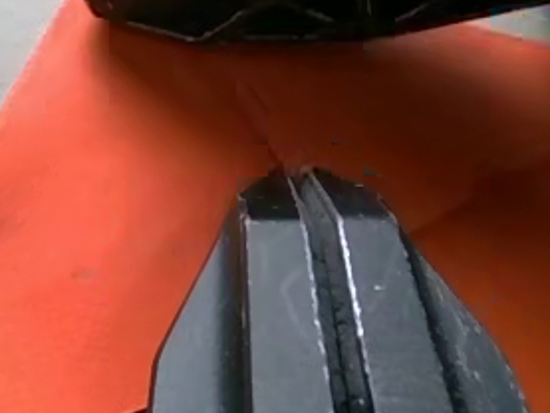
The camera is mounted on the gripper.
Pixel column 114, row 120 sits 10.4 cm from the camera.
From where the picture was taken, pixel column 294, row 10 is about 10.4 cm away.
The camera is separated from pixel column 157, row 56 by 11.4 cm.
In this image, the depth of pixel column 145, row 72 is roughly 11.2 cm.
